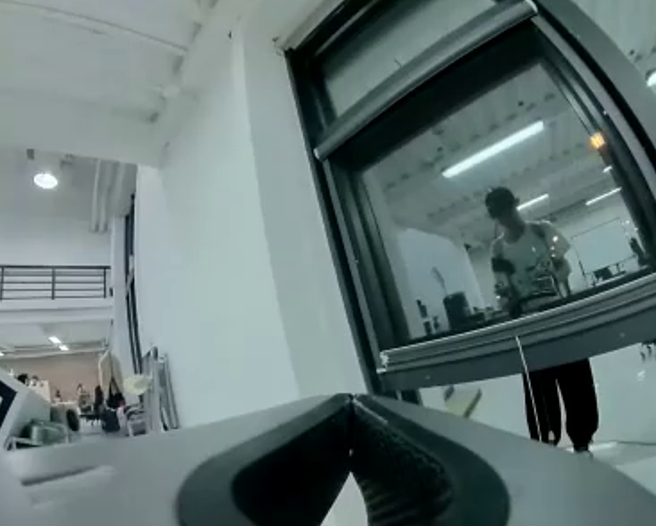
Question: Say which is nearer to the lens: the spot at pixel (x=239, y=250) or the spot at pixel (x=160, y=365).
Answer: the spot at pixel (x=239, y=250)

Question: Depth-wise, how much farther is the spot at pixel (x=232, y=289) than the spot at pixel (x=404, y=74)? Round it. Write numbers in words.
Answer: seventeen centimetres

Question: Between the spot at pixel (x=232, y=49) and the spot at pixel (x=237, y=349), which is further from where the shot was taken?
Answer: the spot at pixel (x=232, y=49)

Question: What distance is there between the spot at pixel (x=404, y=74) and the spot at pixel (x=239, y=250)? Round it. Write numbers in words.
Answer: sixty-nine centimetres

Question: What's the camera's distance to the spot at pixel (x=398, y=372)? Round it. Write numbers in words.
Answer: sixty-six centimetres

